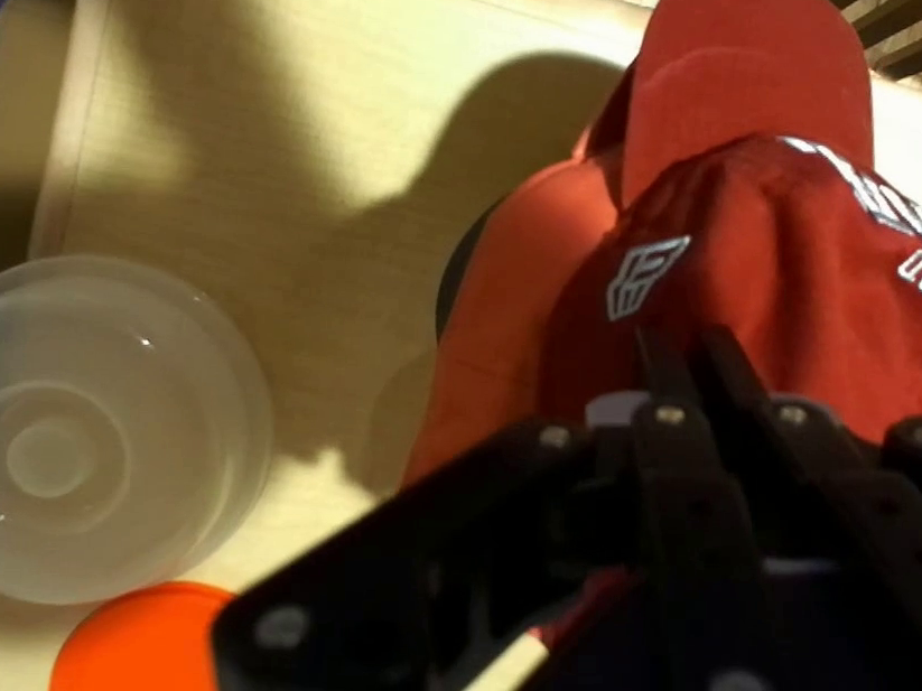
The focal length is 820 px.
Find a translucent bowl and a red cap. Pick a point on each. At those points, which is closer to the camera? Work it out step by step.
Translucent bowl: at (78, 431), depth ≈ 42.2 cm
Red cap: at (716, 216), depth ≈ 19.0 cm
Depths: 19.0 < 42.2
Closer: red cap
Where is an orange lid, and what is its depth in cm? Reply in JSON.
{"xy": [138, 647], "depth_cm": 48.7}
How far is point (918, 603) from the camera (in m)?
0.081
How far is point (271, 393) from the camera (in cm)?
48.7
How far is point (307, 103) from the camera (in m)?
0.464
